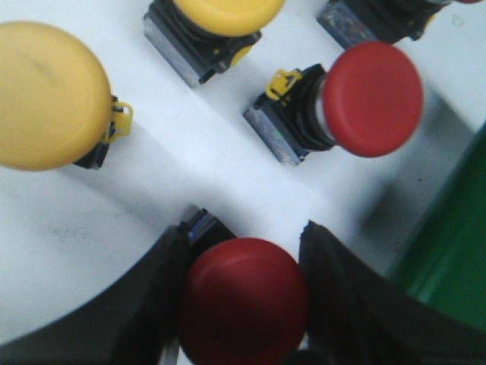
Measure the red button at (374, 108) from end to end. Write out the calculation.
Real size ≈ 3.7 cm
Endpoints: (363, 44), (383, 154)
Apparent size = √((383 - 363)² + (154 - 44)²) = 112 px
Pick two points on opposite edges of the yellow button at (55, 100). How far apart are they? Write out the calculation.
Real size ≈ 3.7 cm
Endpoints: (55, 27), (55, 167)
Apparent size = 167 - 27 = 140 px
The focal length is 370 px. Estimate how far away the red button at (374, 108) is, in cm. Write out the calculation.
Depth = focal length × real size / apparent size = 370 × 3.7 / 112 = 12.2 cm
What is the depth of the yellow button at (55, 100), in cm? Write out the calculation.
Depth = focal length × real size / apparent size = 370 × 3.7 / 140 = 9.8 cm
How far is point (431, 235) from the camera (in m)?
0.146
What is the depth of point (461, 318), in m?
0.157
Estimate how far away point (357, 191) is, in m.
0.208
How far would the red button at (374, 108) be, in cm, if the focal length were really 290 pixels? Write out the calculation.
Depth = focal length × real size / apparent size = 290 × 3.7 / 112 = 9.6 cm
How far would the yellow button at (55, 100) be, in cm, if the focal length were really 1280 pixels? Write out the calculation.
Depth = focal length × real size / apparent size = 1280 × 3.7 / 140 = 33.8 cm
